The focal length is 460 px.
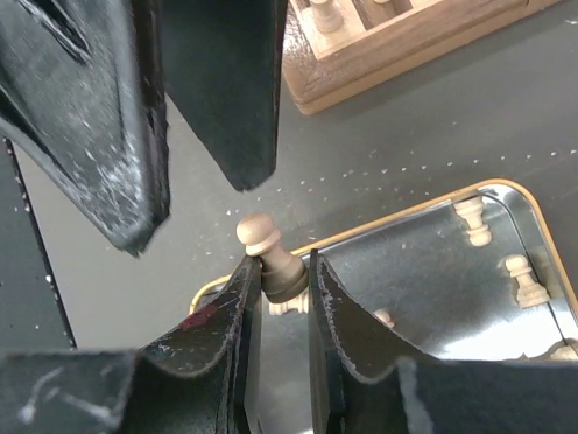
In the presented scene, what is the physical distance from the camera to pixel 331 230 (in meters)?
0.283

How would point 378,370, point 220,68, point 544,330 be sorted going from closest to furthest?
1. point 378,370
2. point 220,68
3. point 544,330

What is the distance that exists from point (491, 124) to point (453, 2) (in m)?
0.073

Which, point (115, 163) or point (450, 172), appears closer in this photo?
point (115, 163)

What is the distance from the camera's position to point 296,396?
10.86 inches

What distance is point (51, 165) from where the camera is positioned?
0.090 m

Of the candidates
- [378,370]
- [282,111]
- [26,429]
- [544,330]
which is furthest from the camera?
[282,111]

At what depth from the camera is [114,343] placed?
12.08 inches

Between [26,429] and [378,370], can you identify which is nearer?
[26,429]

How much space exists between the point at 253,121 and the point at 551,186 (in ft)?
0.670

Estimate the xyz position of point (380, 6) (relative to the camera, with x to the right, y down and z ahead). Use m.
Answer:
(0.054, -0.124, 0.263)

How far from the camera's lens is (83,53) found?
80mm

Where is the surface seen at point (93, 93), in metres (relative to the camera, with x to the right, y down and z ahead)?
(-0.035, -0.022, 0.082)

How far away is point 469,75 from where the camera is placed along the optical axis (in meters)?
0.274

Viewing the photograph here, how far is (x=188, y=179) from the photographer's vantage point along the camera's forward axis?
0.306 m

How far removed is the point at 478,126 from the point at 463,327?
119mm

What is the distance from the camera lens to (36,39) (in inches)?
3.26

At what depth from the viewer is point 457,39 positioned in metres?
0.263

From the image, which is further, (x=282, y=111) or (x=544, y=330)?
(x=282, y=111)

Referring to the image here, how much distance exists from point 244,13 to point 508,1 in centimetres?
19.1

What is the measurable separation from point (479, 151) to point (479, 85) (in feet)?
0.133

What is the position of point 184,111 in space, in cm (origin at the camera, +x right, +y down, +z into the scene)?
(-3.2, -3.3, 14.2)

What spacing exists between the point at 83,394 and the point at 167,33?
0.415ft
